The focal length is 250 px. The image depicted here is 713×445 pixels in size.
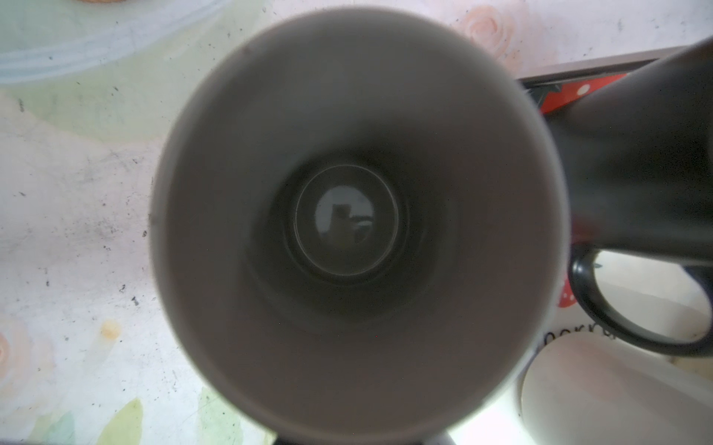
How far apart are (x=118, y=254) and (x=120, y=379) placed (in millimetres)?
76

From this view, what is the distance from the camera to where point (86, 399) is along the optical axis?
162 mm

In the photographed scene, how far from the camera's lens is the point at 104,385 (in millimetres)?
162

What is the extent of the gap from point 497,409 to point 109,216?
28.2 cm

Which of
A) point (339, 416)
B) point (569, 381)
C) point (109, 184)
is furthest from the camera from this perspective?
point (109, 184)

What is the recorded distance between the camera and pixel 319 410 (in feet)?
0.199

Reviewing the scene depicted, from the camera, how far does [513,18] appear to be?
0.171 metres

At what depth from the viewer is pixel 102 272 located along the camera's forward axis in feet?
0.530

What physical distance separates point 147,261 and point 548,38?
0.996 ft

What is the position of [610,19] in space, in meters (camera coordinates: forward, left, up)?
(0.174, -0.183, 0.127)

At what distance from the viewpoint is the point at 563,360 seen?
151 millimetres

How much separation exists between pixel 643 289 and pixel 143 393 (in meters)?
0.343

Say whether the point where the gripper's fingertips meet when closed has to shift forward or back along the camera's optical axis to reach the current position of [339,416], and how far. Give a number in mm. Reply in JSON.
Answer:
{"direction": "back", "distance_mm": 33}

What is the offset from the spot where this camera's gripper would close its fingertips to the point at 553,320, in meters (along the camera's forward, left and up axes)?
(0.077, -0.142, -0.018)

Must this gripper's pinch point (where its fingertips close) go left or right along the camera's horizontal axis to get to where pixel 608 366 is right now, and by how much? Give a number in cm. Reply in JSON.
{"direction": "right", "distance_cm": 14.2}

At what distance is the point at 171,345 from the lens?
0.164 meters

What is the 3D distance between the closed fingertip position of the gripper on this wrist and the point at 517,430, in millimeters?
162

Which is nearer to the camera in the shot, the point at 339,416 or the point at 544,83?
the point at 339,416

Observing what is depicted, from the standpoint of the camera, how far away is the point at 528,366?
167 mm

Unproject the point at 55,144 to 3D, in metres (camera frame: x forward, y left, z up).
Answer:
(0.160, 0.187, 0.041)

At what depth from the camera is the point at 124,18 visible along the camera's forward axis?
16.1 cm

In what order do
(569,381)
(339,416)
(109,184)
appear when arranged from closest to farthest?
(339,416), (569,381), (109,184)

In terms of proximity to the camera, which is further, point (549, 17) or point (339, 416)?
point (549, 17)

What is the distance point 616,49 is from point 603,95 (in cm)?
11.1

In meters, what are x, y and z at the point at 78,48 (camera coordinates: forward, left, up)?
(0.160, 0.173, 0.099)

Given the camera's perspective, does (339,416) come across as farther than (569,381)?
No

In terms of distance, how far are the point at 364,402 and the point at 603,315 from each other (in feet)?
0.521
